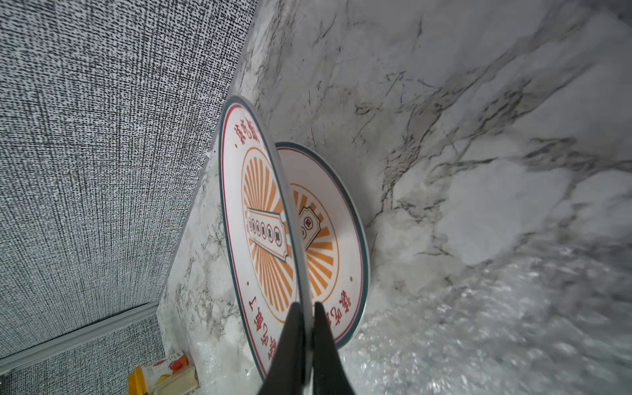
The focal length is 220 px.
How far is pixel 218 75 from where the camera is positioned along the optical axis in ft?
1.001

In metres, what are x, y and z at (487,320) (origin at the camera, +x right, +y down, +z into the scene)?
(0.094, 0.063, 0.116)

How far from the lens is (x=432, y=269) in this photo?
0.436ft

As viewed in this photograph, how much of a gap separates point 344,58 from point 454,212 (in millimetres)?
123

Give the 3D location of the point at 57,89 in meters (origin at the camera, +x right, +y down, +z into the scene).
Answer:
(-0.276, -0.106, 0.243)

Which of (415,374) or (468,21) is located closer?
(468,21)

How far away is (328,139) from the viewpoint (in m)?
0.181

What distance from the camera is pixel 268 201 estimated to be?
5.42 inches

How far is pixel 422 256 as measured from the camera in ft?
0.447

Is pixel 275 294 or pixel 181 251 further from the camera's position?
pixel 181 251

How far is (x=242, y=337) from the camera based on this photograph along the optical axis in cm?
33.1

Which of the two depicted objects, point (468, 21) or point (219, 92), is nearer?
point (468, 21)

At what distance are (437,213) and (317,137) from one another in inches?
4.18

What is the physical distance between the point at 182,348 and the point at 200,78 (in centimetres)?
64.7

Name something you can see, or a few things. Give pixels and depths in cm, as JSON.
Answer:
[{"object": "resting plate", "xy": [335, 239], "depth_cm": 16.8}, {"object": "held plate", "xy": [256, 222], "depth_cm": 16.2}]

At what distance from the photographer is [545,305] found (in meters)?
0.101

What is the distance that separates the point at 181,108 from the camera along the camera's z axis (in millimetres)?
320

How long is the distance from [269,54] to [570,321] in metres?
0.272
